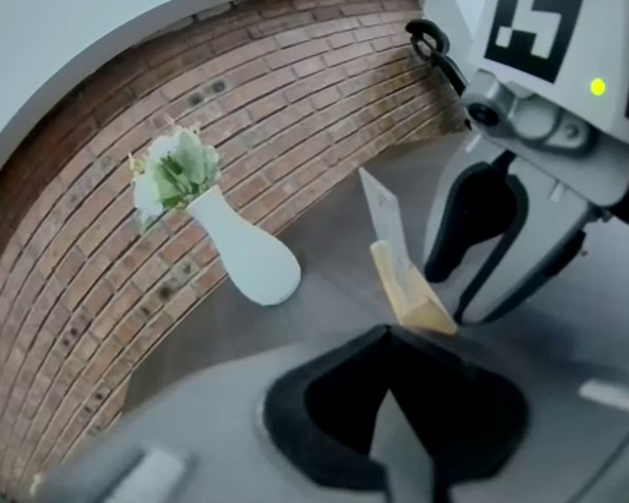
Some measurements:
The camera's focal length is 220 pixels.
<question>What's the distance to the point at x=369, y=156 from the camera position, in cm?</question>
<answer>72.2 centimeters</answer>
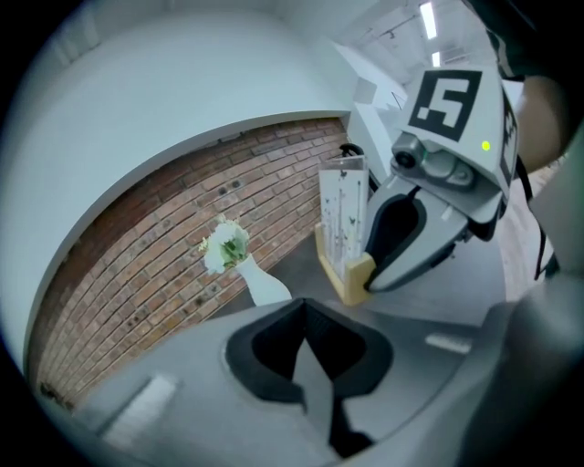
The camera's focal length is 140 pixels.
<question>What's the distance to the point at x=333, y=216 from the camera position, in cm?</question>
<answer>14.8 centimeters</answer>
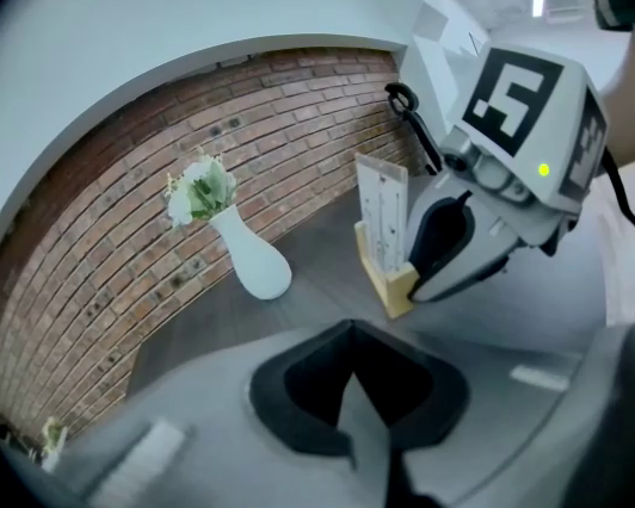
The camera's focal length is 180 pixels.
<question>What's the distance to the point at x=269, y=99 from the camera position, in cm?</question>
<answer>52.7 centimeters</answer>
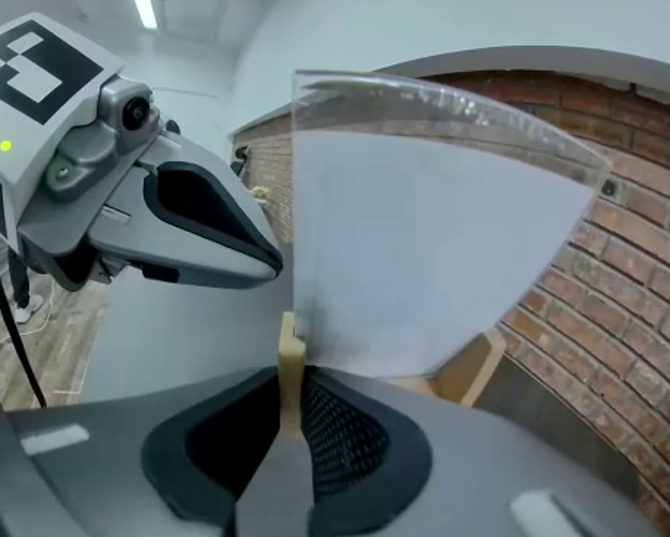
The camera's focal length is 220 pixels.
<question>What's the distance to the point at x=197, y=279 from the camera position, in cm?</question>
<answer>11.2 centimeters</answer>
